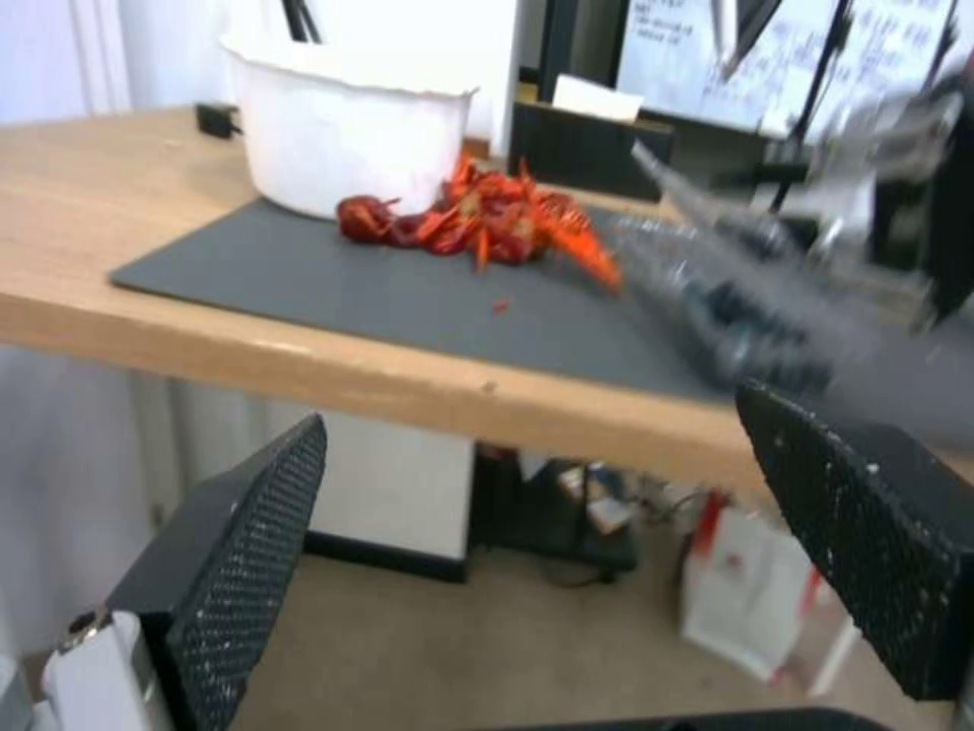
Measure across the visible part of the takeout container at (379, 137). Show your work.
Actual span ≈ 18.5 cm
Edges: (243, 120), (459, 147)
Span in the image = √((459 − 243)² + (147 − 120)²) = 218 px
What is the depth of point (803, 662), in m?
1.125
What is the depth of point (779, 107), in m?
2.306
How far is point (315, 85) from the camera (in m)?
0.372
